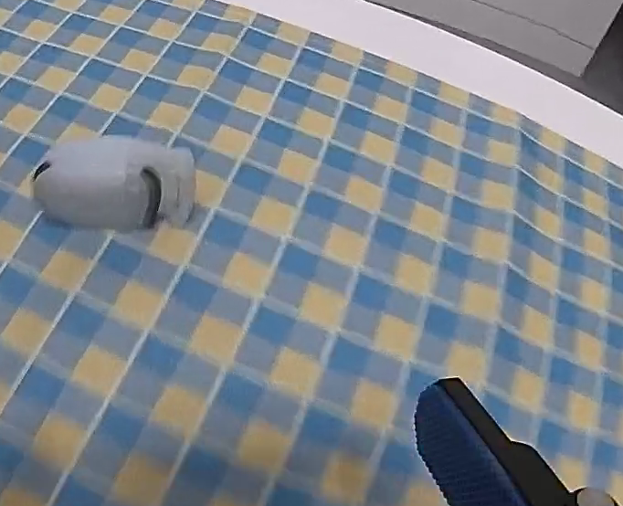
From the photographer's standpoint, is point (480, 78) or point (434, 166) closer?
point (434, 166)

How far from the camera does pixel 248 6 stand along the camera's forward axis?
278 millimetres

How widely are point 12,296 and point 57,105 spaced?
93mm

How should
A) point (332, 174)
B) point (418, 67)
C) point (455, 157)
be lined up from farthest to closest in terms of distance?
point (418, 67)
point (455, 157)
point (332, 174)

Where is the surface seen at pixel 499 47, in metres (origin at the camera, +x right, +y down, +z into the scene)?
(0.415, -0.415, 1.091)

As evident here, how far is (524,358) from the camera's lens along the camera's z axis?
0.685ft

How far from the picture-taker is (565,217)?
0.250 metres

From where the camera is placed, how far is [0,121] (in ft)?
0.690

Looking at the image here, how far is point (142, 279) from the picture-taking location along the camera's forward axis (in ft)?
0.627

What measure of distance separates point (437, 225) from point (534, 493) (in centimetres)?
16.1

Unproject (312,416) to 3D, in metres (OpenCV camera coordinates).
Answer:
(0.002, 0.054, 0.181)

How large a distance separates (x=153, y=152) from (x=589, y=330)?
7.53 inches

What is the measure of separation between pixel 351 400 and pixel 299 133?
0.378 ft

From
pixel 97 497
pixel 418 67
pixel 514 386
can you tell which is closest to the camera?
pixel 97 497

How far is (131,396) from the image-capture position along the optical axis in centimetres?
17.0

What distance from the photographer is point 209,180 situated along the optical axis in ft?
0.716

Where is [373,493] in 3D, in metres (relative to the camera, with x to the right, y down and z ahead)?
(0.023, 0.078, 0.173)

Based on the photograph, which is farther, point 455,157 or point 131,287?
point 455,157

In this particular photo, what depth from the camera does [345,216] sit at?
222mm

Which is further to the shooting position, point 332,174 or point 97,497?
point 332,174

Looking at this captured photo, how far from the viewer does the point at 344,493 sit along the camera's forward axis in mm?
171

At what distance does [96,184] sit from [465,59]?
0.215 meters

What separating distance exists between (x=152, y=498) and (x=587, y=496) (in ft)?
0.419
